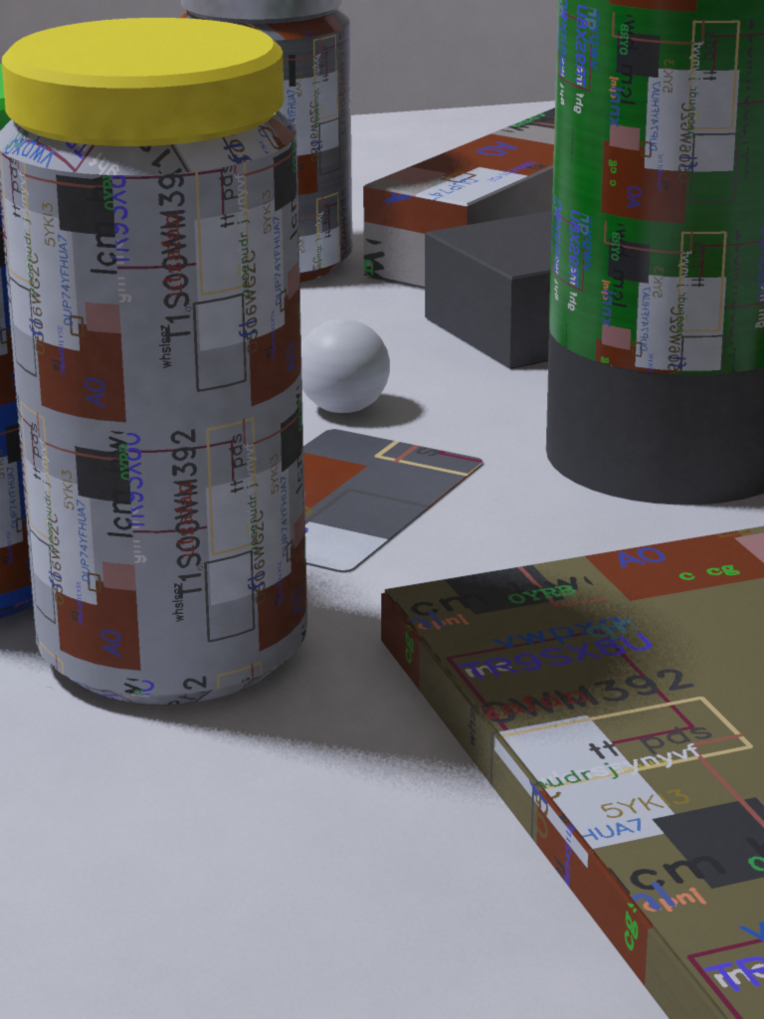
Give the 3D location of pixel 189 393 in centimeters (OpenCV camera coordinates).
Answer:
(-4.3, -2.6, 48.2)

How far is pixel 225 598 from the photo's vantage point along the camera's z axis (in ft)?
1.662

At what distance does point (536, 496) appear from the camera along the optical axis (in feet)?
2.066

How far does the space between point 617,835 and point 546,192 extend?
418 mm

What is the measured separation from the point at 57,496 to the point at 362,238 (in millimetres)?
375

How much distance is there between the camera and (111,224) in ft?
1.525

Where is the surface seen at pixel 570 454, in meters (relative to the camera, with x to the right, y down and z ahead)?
(0.055, -0.016, 0.637)

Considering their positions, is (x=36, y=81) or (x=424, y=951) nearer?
(x=424, y=951)

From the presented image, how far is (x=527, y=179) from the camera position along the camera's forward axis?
0.803 meters

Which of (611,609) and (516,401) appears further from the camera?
(516,401)

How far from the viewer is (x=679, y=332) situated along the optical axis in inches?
23.69

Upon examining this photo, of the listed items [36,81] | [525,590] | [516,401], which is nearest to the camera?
[36,81]

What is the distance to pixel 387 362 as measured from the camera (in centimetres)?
68.0

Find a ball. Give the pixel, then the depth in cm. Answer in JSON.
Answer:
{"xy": [344, 365], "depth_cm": 67.0}

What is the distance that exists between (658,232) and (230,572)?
0.167m

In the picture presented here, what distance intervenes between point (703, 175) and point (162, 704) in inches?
8.04

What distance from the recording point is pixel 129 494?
49.1 cm

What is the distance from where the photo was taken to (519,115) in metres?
1.025
